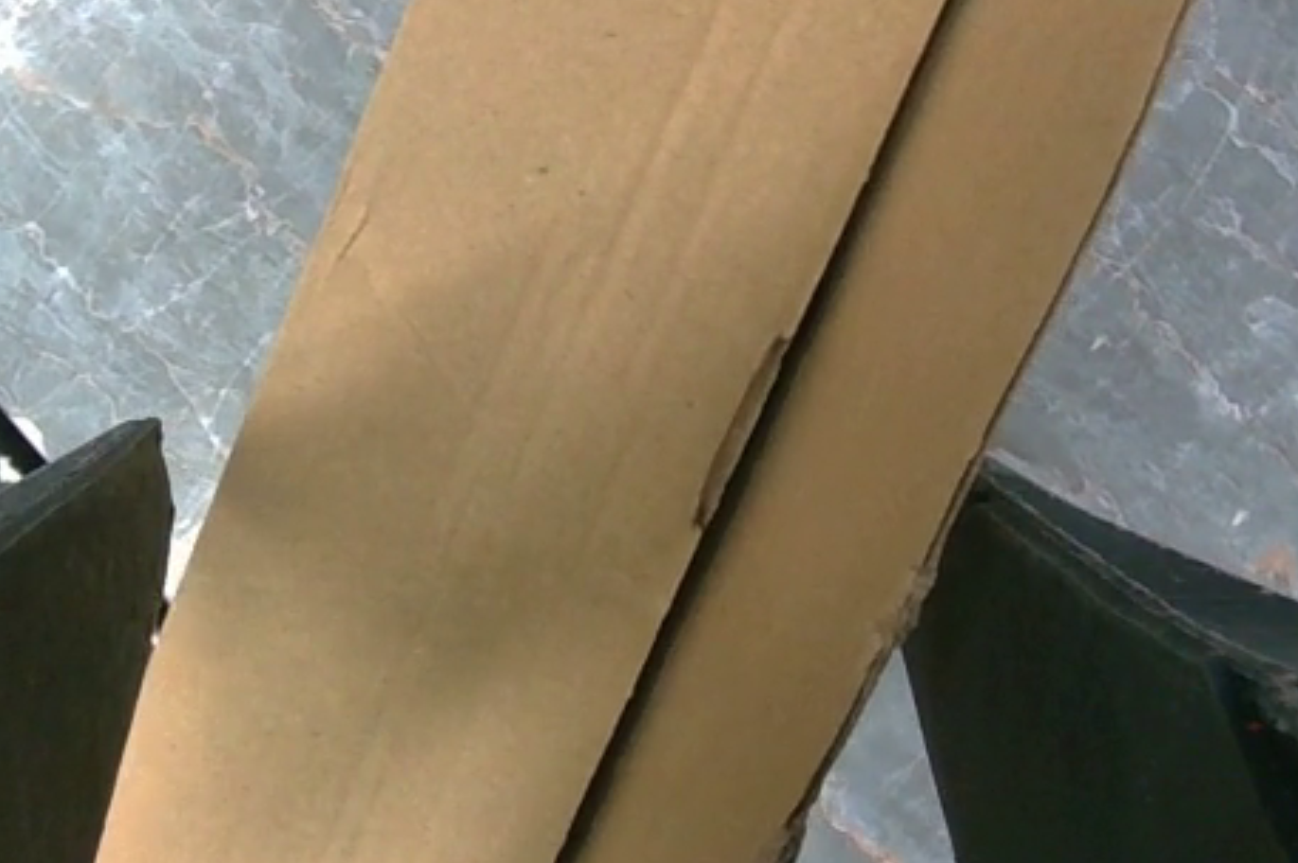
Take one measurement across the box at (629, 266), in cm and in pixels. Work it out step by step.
Physical size ≈ 8.1 cm
Edges: (352, 155), (992, 413)
Size in the image = √((992 - 352)² + (413 - 155)²) = 690 px
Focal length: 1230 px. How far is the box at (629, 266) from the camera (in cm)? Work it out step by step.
Depth = focal length × physical size / size in the image = 1230 × 8.1 / 690 = 14.4 cm
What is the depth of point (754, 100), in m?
0.144
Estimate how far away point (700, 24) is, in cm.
14.5
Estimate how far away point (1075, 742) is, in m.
0.096
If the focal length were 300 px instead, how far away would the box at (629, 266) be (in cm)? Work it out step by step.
Depth = focal length × physical size / size in the image = 300 × 8.1 / 690 = 3.5 cm
